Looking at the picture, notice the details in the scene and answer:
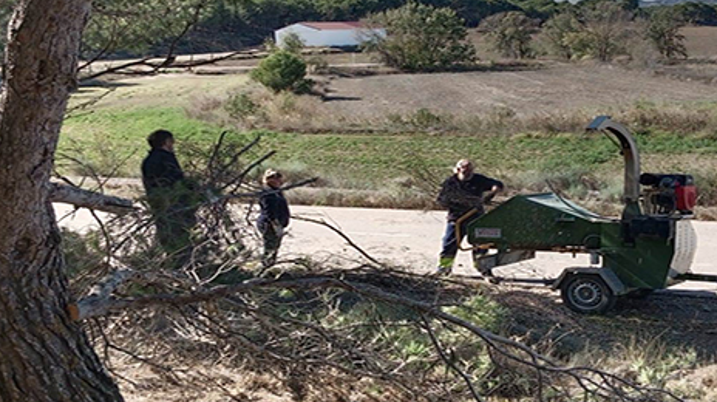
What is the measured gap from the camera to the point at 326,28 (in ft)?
211

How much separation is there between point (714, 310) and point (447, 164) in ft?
43.3

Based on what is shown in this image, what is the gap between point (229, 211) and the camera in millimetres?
5653

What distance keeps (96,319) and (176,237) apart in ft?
4.05

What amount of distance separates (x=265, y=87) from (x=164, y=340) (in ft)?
115

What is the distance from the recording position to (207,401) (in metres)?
5.62

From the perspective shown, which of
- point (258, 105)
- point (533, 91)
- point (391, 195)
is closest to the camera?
point (391, 195)

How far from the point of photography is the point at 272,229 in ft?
20.8

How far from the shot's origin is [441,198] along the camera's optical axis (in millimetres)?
9580

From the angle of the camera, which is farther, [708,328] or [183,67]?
[708,328]

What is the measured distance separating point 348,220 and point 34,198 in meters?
10.7

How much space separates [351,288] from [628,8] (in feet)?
240

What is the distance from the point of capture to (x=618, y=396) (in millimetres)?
4181

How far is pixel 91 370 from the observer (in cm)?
407

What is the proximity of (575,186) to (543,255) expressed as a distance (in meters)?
5.42

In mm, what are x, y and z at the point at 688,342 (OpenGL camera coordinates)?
(2811, -1204, -7631)

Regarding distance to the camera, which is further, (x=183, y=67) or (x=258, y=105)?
(x=258, y=105)

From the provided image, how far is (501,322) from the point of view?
7.28 metres

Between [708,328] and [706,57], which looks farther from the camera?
[706,57]

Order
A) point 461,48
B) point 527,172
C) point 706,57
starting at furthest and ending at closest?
1. point 706,57
2. point 461,48
3. point 527,172

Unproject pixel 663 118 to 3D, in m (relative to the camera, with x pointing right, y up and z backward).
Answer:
(9.33, 2.52, -27.17)

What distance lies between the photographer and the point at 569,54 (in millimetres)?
62375

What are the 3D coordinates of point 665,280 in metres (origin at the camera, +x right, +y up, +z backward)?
(2.79, -0.72, -8.13)
